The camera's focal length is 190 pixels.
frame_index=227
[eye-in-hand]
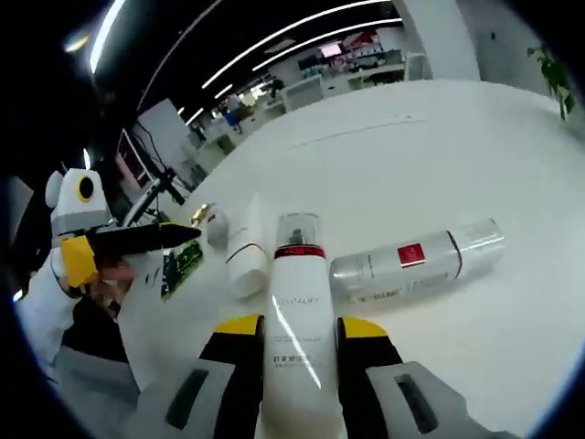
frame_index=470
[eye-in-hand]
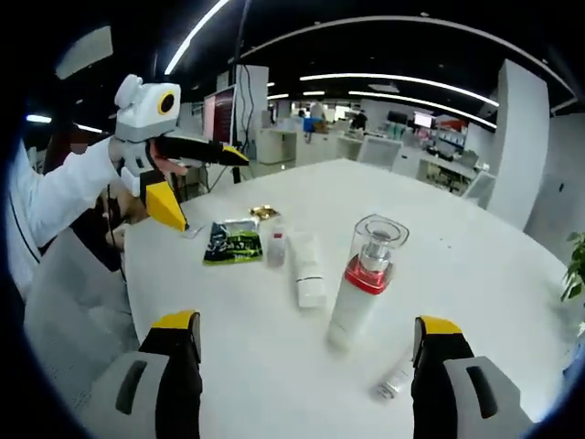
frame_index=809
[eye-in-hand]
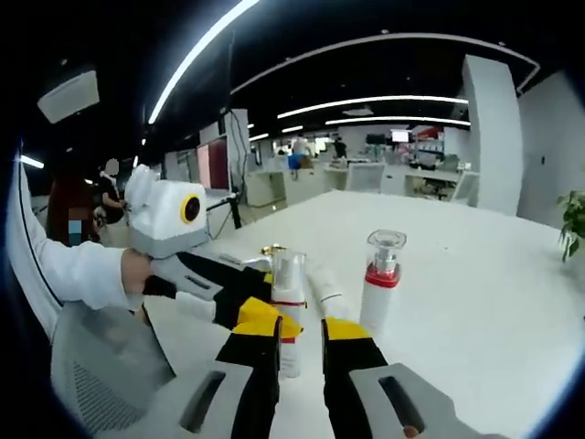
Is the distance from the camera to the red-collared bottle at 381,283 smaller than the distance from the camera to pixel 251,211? yes
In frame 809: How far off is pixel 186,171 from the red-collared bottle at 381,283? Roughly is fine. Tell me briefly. 5340 millimeters or so.
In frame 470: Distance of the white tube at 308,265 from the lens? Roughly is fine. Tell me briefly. Depth: 298 millimeters.
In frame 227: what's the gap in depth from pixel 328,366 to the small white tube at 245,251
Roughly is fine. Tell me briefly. Something like 104 millimeters.
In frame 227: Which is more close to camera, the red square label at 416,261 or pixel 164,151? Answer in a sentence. The red square label at 416,261 is nearer the lens.
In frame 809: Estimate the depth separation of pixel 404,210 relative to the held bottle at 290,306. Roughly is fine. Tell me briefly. Roughly 627 millimeters.
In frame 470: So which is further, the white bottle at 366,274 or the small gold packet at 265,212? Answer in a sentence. The small gold packet is deeper.
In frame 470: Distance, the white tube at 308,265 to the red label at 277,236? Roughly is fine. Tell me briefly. Looks like 96 millimeters.
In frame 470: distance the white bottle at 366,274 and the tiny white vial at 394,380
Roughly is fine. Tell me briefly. Straight line: 161 millimeters.
